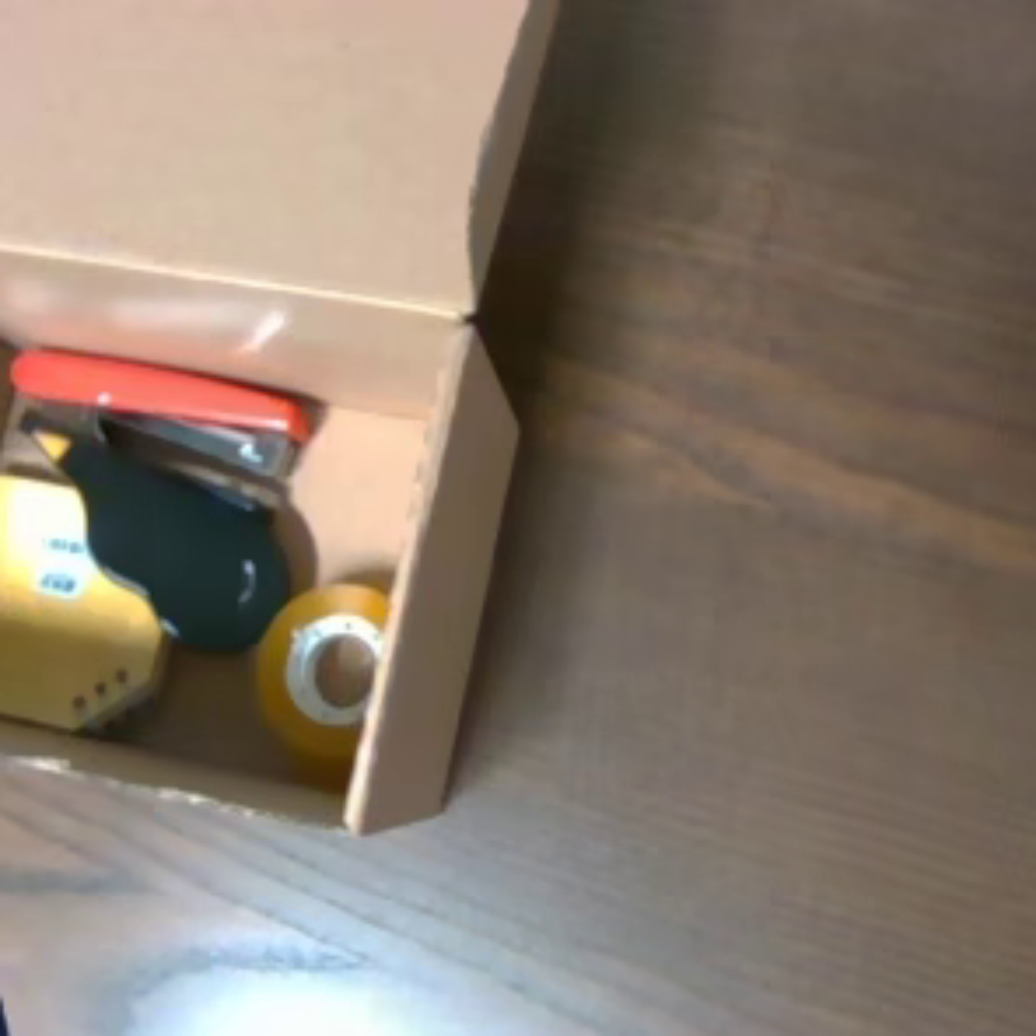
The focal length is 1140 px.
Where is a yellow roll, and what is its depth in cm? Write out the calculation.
Position in the image: (341, 614)
Endpoints: (302, 757), (330, 587)
Span in pixels = sqrt((330 - 302)**2 + (757 - 587)**2) = 172 px
True span ~ 5.6 cm
Distance = focal length * true span / span in pixels = 1140 * 5.6 / 172 = 37.1 cm
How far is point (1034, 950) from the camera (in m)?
0.348
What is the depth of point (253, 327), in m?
0.329
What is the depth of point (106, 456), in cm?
36.9
